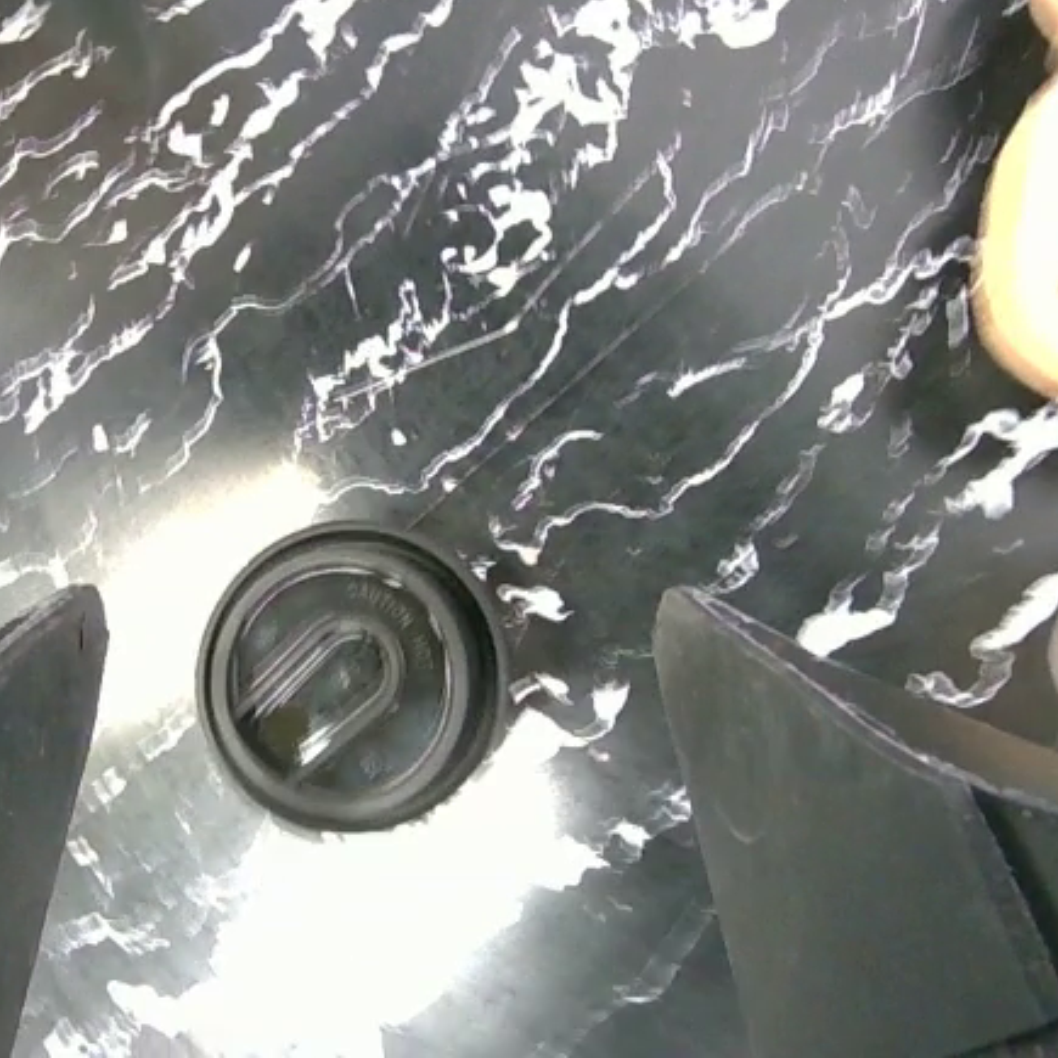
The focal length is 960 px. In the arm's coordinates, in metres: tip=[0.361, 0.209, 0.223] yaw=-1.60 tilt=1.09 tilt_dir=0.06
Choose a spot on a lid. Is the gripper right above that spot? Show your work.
Lid: at (356, 691)
Spot straight below the gripper: (450, 639)
Error right in the image: about -0.026 m
Error up in the image: about -0.014 m
Image right, in the arm's axes = (cos(yaw), sin(yaw)) = (cos(-1.60), sin(-1.60)) = (-0.029, -1.000)
Image up, in the arm's axes = (-sin(yaw), cos(yaw)) = (1.000, -0.029)
Move = error right * image right + error up * image up = -0.026 * (-0.029, -1.000) + (-0.014) * (1.000, -0.029) = (-0.013, 0.026) m
Goal = tip + move = (0.361, 0.209) + (-0.013, 0.026) = (0.348, 0.235) m
Distance to move = sqrt((-0.013)^2 + 0.026^2) = 0.029 m
Lined up (within 0.02 m)? 0.029 >= 0.02, so no
